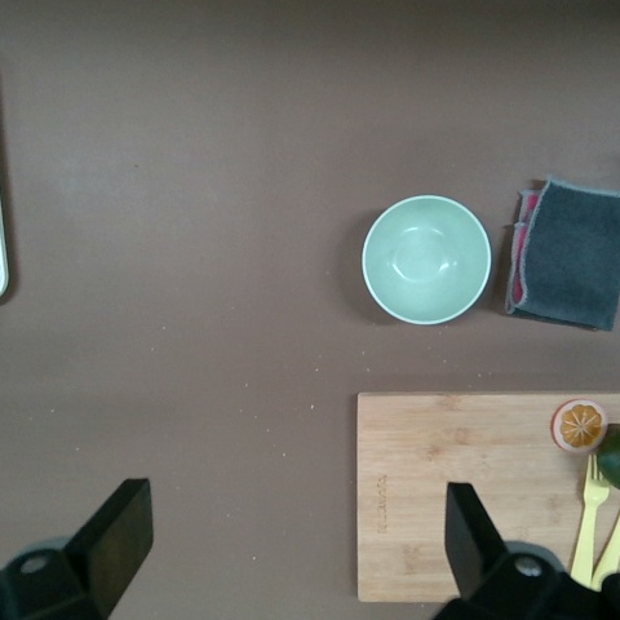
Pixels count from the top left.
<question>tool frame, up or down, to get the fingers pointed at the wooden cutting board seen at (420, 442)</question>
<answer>Down</answer>
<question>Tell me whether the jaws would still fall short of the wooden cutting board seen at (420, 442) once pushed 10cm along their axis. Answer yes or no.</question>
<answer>Yes</answer>
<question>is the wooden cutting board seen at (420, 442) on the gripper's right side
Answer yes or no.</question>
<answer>Yes</answer>
